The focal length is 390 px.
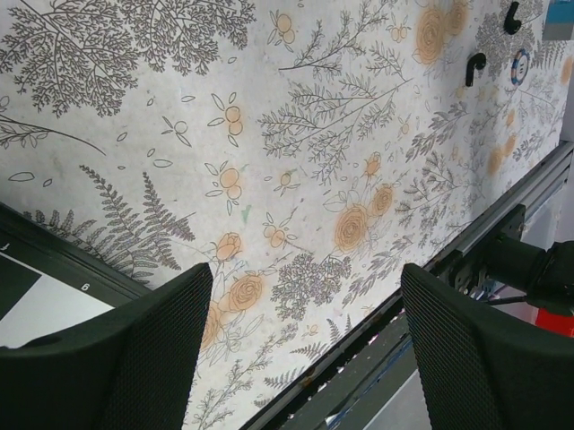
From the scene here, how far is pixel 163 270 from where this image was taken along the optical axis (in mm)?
222

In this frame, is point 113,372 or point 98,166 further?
point 98,166

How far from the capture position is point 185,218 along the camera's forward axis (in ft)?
0.726

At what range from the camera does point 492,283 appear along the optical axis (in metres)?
0.544

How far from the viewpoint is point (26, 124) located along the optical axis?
0.164 meters

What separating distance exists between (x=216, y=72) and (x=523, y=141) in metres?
0.467

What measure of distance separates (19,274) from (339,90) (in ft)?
0.686

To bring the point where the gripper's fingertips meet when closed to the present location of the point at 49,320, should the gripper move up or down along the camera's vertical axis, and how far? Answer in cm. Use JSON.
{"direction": "down", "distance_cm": 2.5}

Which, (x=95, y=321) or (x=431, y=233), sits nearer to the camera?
(x=95, y=321)

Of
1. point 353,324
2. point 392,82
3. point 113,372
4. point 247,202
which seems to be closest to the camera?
point 113,372

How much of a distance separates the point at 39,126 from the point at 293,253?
0.568 feet

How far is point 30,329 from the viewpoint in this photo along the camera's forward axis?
16.8cm

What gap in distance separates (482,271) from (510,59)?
268mm

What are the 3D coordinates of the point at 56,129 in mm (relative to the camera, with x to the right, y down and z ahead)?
(-98, -36, 171)

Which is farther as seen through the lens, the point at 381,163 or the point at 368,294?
the point at 368,294

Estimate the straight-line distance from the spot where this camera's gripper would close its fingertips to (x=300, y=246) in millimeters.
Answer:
138

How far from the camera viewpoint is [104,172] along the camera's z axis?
0.187 meters

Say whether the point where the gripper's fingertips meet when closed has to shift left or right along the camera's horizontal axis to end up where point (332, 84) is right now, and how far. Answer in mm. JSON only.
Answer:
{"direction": "right", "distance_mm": 23}

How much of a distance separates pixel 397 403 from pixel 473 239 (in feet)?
0.761

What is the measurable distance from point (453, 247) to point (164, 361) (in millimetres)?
430

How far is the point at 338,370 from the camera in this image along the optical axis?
37.1cm

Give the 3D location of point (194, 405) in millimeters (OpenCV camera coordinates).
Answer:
(-63, 131, 266)

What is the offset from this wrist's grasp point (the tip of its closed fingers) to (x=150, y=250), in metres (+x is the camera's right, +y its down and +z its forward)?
(-0.082, -0.001, 0.065)

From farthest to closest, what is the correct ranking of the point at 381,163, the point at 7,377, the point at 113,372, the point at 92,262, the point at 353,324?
the point at 353,324
the point at 381,163
the point at 92,262
the point at 113,372
the point at 7,377

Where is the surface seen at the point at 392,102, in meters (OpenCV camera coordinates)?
(0.085, -0.091, 0.306)

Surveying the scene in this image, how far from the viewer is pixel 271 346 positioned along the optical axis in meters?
0.299

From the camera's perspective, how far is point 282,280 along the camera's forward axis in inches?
11.24
